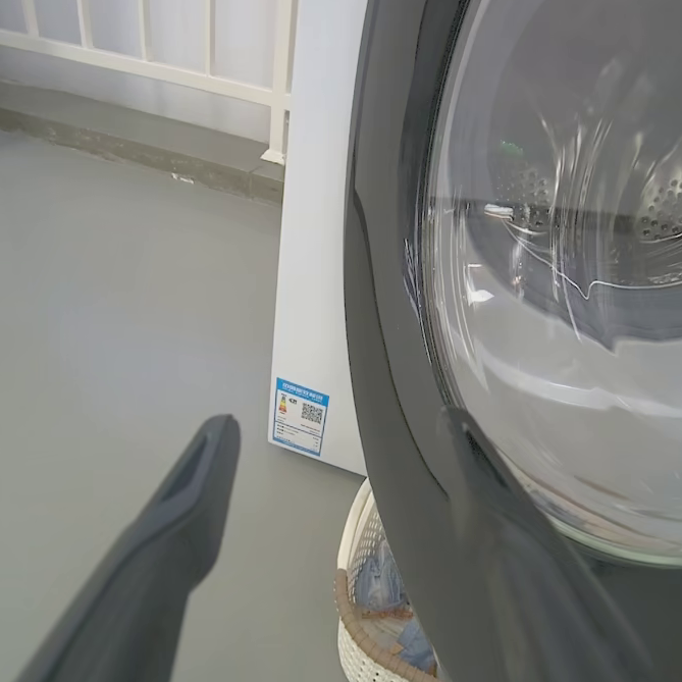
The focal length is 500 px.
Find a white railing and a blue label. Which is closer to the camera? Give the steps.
White railing: pixel (109, 61), depth ≈ 116.2 cm
Blue label: pixel (300, 418), depth ≈ 57.4 cm
Comparison: 57.4 < 116.2
Closer: blue label
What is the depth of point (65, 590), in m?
0.464
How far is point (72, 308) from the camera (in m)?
0.776
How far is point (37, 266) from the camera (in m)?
0.845
